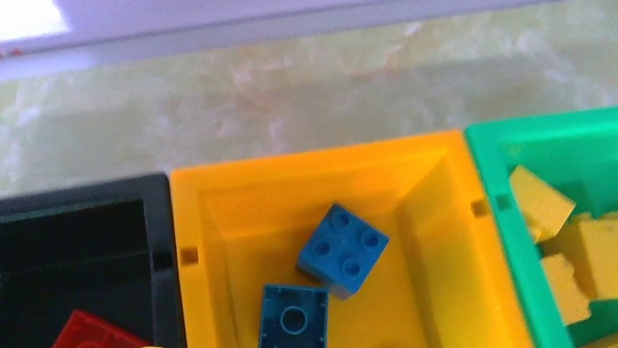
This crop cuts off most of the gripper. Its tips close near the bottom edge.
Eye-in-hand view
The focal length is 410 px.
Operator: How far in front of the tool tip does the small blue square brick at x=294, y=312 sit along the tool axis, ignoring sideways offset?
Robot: ~0.081 m.
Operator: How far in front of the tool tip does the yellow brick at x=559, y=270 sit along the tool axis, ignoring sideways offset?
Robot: ~0.092 m.
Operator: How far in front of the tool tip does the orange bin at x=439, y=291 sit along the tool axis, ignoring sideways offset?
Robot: ~0.081 m.
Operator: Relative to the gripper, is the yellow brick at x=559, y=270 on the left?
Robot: Nope.
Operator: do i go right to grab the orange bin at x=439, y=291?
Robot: Yep.
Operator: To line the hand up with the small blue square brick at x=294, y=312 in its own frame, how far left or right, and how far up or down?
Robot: 0.001 m to the right, 0.064 m down.
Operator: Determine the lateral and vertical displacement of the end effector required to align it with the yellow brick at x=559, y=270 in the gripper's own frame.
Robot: 0.129 m to the right, 0.046 m down.
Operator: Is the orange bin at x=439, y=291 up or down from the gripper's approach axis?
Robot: Down.
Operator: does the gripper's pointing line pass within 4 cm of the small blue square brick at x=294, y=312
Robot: Nope.
